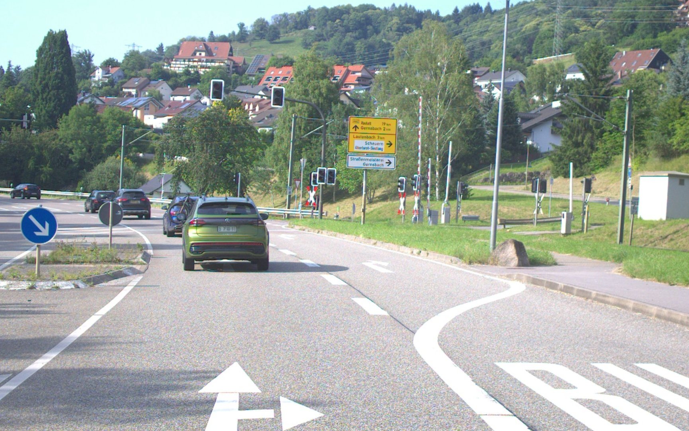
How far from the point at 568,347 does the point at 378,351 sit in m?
2.16

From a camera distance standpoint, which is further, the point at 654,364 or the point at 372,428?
the point at 654,364

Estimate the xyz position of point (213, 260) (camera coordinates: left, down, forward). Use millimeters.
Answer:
(2501, 860, 26092)

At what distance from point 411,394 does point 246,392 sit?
4.37 ft

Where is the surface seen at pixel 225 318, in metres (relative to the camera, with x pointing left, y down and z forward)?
(1.52, 1.31, 17.42)

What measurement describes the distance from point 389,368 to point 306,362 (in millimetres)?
820

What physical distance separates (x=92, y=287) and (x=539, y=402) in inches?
502

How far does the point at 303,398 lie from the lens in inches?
419

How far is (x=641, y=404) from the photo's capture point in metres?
10.7

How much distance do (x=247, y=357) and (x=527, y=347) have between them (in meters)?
3.22

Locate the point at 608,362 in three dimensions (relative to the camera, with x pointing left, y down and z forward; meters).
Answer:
(-2.59, 1.44, 13.42)

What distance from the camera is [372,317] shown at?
17.8 metres

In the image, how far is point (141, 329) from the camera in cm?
1601

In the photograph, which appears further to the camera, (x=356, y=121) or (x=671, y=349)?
(x=356, y=121)

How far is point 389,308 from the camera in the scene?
1928cm

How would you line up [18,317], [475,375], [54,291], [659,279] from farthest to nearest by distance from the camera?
[659,279], [54,291], [18,317], [475,375]

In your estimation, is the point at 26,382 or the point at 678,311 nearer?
the point at 26,382

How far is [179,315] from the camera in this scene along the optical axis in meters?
18.0

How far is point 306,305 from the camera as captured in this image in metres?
19.6

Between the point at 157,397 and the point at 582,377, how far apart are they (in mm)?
3935

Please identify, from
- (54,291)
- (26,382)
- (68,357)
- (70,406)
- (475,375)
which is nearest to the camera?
(70,406)

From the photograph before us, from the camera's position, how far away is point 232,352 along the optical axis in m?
13.8

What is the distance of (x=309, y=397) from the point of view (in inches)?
426
